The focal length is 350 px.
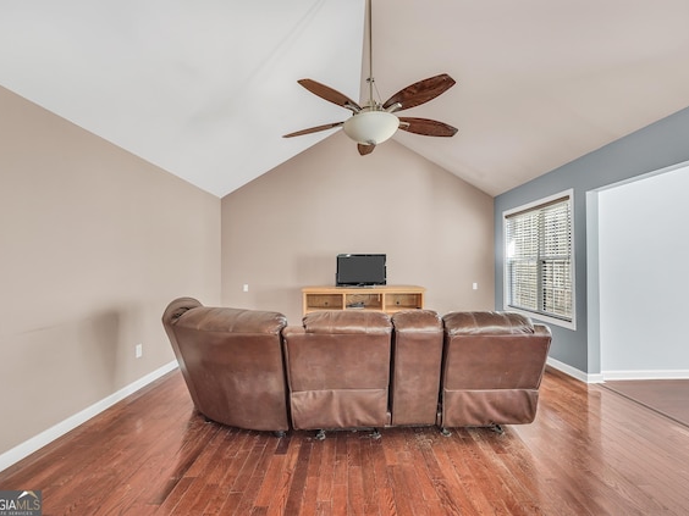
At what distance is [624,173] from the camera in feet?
10.5

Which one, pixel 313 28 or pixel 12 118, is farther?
pixel 313 28

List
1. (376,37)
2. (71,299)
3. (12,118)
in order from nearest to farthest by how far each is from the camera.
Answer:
(12,118), (71,299), (376,37)

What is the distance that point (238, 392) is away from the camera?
2408 millimetres

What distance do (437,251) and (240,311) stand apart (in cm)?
413

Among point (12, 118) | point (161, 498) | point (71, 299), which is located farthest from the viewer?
point (71, 299)

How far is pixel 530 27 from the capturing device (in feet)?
8.43

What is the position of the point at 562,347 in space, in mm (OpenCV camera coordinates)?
(2541, 1040, 4041)

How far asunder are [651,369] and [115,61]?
5.55 m

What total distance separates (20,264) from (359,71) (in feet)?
12.1

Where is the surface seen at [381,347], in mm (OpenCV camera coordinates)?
(240, 570, 2253)

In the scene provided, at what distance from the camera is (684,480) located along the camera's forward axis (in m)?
1.93

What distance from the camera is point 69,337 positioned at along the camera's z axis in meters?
2.67

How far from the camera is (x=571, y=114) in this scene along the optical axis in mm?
3268

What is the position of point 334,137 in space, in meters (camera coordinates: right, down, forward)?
(-0.16, -1.99, 5.86)

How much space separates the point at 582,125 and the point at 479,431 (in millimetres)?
2963

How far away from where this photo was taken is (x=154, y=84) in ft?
9.22

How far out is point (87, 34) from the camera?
2140 millimetres

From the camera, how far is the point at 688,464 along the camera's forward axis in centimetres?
208

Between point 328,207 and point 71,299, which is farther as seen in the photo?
point 328,207

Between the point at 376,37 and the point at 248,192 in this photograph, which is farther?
the point at 248,192

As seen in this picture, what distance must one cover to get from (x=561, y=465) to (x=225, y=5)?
3.67 m

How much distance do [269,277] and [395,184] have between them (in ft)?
8.42
